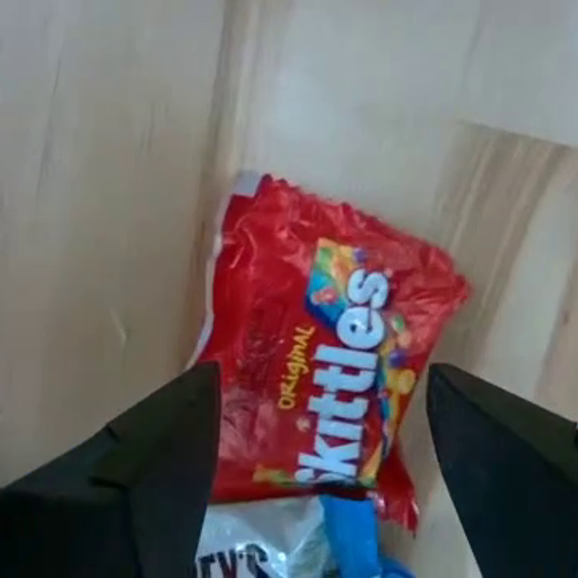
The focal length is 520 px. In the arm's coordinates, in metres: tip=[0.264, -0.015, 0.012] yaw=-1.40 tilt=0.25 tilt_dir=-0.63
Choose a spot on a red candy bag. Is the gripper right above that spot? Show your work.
Red candy bag: pixel (326, 382)
Going straight down, the gripper lands at: (319, 374)
Gap right in the picture ≈ 0.002 m
Gap up in the picture ≈ -0.001 m
Picture right, in the arm's axes = (cos(yaw), sin(yaw)) = (cos(-1.40), sin(-1.40)) = (0.170, -0.985)
Picture up, in the arm's axes = (-sin(yaw), cos(yaw)) = (0.985, 0.170)
Move = gap right * picture right + gap up * picture up = 0.002 * (0.170, -0.985) + (-0.001) * (0.985, 0.170) = (-0.001, -0.002) m
Target = tip + move = (0.264, -0.015) + (-0.001, -0.002) = (0.263, -0.017) m
Length of the move = sqrt((-0.001)^2 + (-0.002)^2) = 0.002 m
Lined up (within 0.02 m)? 0.002 < 0.02, so yes
